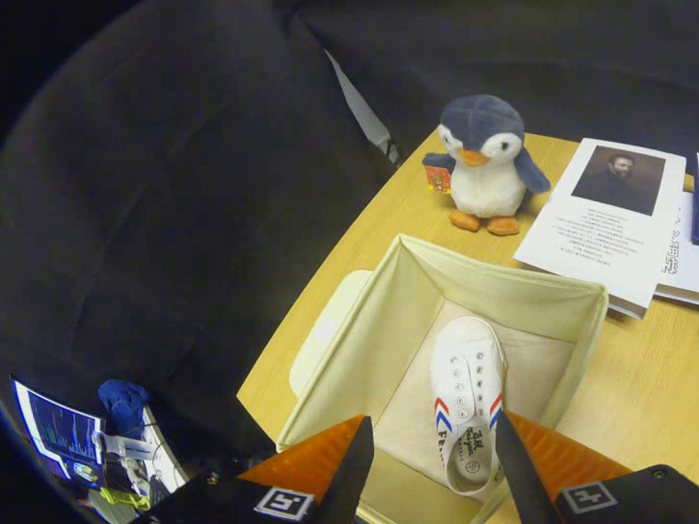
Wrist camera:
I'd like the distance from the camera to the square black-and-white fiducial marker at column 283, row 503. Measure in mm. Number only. 61
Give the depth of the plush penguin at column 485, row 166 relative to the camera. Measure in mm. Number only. 333
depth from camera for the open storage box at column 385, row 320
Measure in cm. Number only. 31.0
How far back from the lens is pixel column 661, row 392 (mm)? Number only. 189
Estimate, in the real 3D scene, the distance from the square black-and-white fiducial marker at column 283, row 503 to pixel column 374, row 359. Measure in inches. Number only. 10.3
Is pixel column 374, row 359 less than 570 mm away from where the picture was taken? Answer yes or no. Yes
